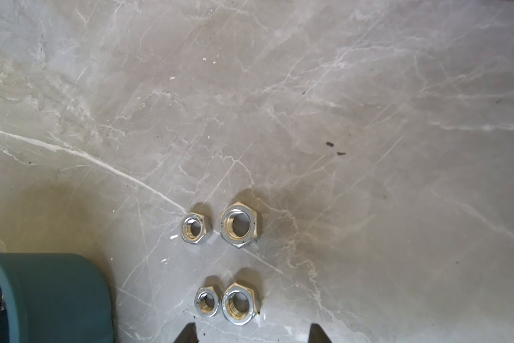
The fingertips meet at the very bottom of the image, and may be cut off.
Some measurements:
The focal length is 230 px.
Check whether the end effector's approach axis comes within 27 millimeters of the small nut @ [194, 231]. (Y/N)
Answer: N
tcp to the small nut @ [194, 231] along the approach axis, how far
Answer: 75 millimeters
